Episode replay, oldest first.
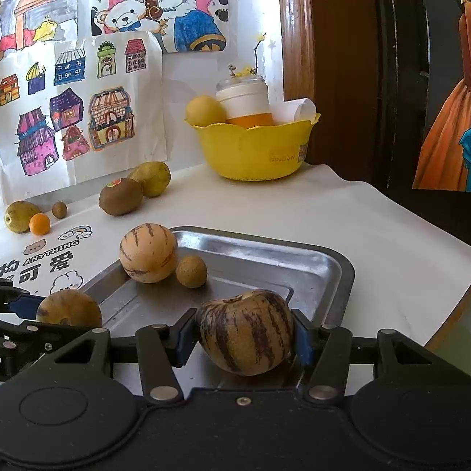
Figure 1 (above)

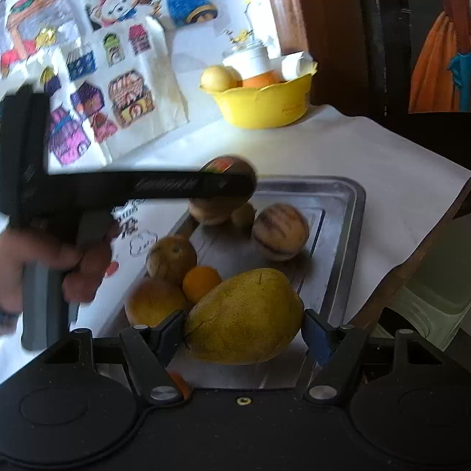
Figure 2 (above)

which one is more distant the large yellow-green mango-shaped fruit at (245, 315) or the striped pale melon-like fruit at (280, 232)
striped pale melon-like fruit

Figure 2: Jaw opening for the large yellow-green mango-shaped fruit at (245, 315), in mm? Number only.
59

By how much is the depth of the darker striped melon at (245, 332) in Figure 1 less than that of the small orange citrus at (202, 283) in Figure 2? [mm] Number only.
113

